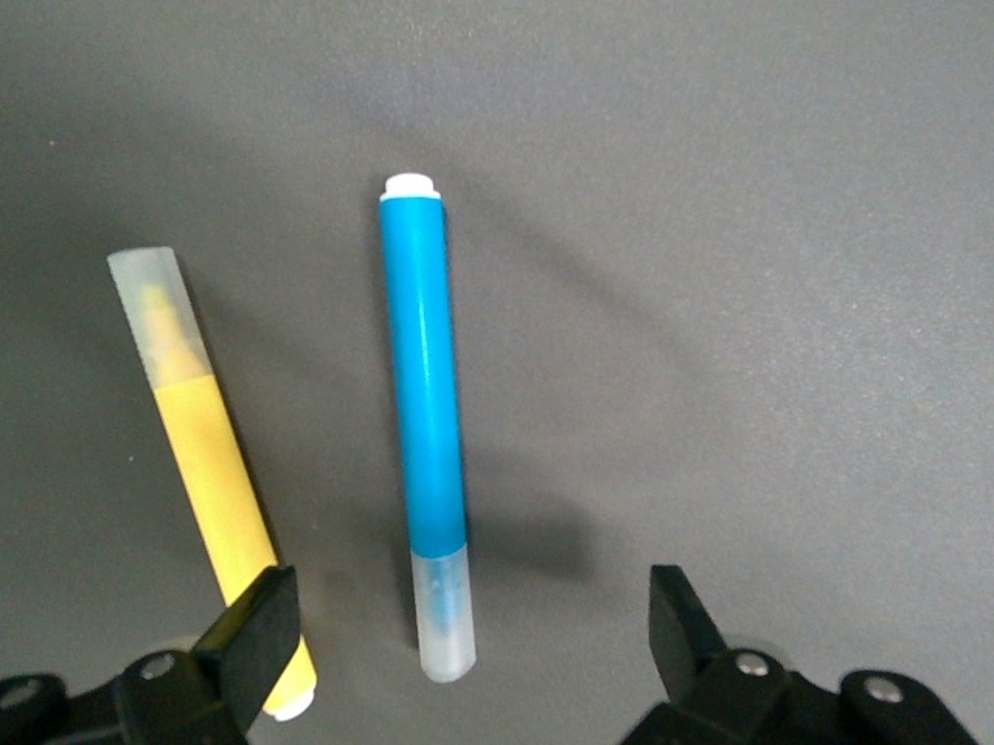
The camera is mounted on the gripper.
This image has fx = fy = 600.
Need the blue marker's length.
[a] 3 cm
[b] 28 cm
[c] 6 cm
[d] 13 cm
=> d
Does the blue marker measure wider than 4 cm across?
[a] No
[b] Yes
=> a
Tell me how far into the scene the blue marker sits, measured from the camera.
[a] 7 cm
[b] 14 cm
[c] 3 cm
[d] 31 cm
=> b
